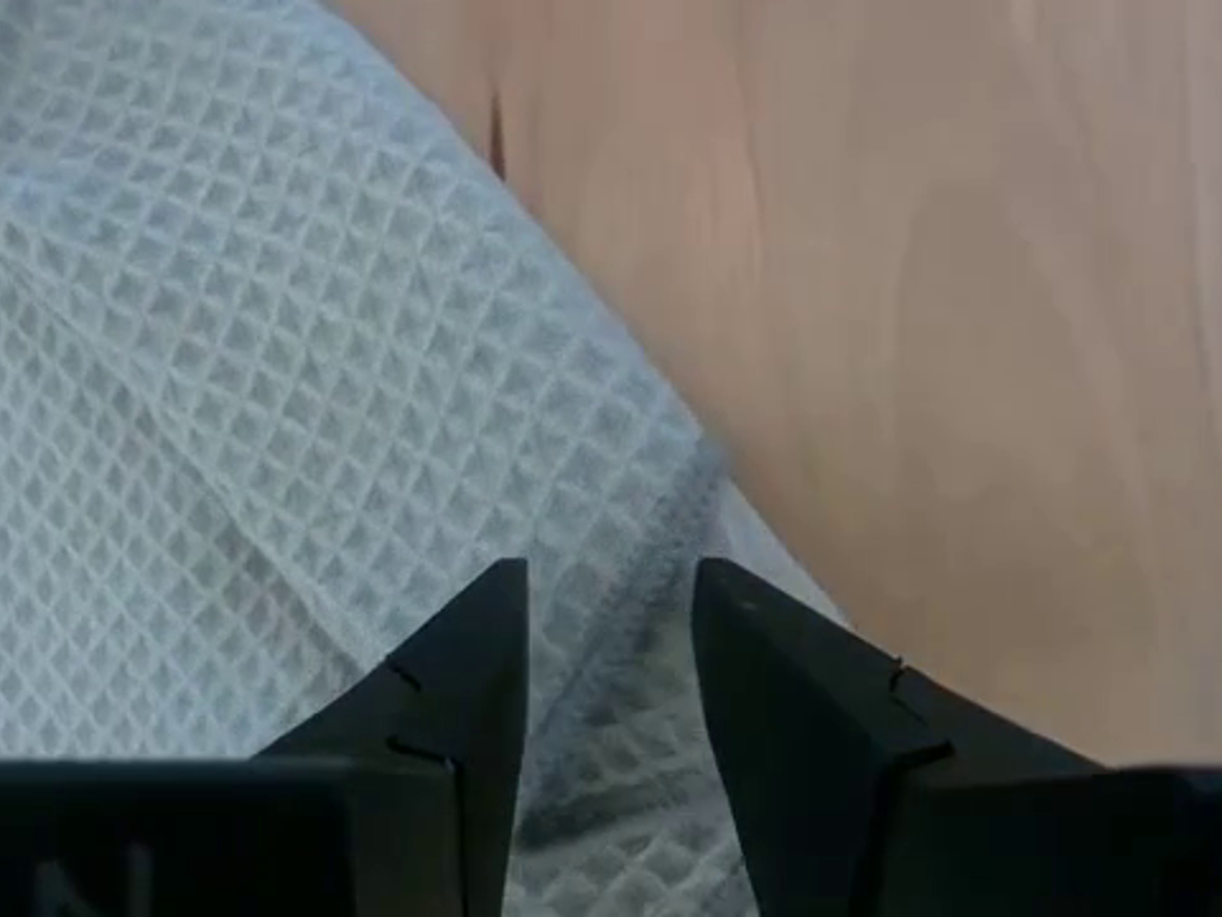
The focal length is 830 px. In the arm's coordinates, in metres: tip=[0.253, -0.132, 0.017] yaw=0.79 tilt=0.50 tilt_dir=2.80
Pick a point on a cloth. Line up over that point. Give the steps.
Cloth: at (174, 370)
Where the gripper would land: (619, 603)
Offset right in the image ~ -0.081 m
Offset up in the image ~ 0.041 m
Image right, in the arm's axes = (cos(yaw), sin(yaw)) = (cos(0.79), sin(0.79)) = (0.704, 0.710)
Image up, in the arm's axes = (-sin(yaw), cos(yaw)) = (-0.710, 0.704)
Move = offset right * image right + offset up * image up = -0.081 * (0.704, 0.710) + 0.041 * (-0.710, 0.704) = (-0.086, -0.029) m
Target = tip + move = (0.253, -0.132) + (-0.086, -0.029) = (0.167, -0.161) m
Length of the move = sqrt((-0.086)**2 + (-0.029)**2) = 0.091 m
Lined up already (within 0.02 m)? 0.091 >= 0.02, so no
